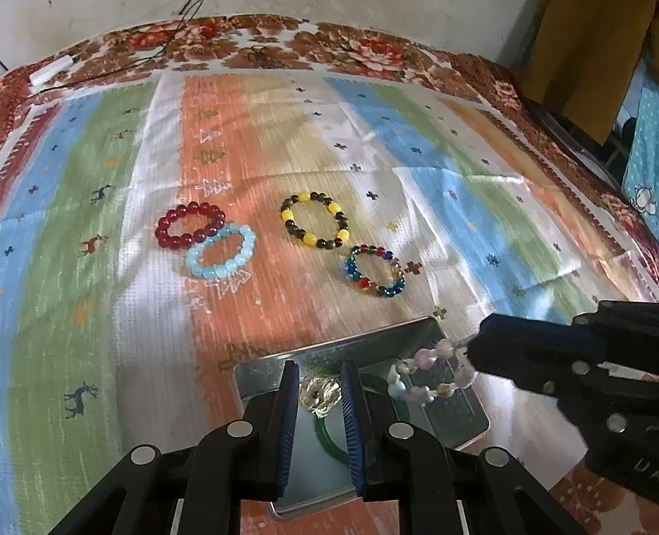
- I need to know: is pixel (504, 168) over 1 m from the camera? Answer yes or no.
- no
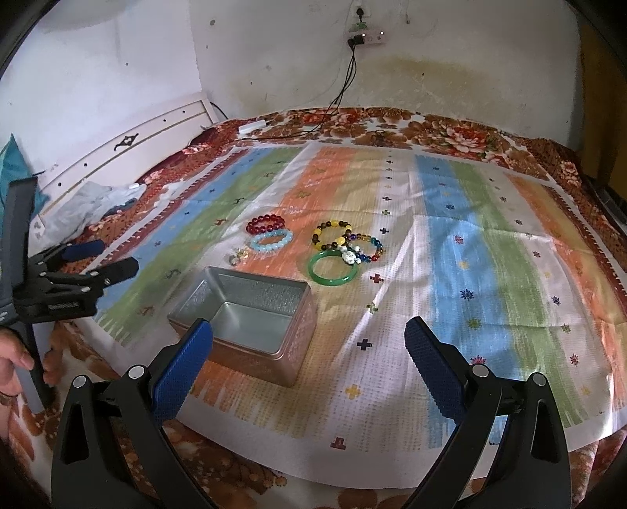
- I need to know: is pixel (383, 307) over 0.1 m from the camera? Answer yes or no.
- yes
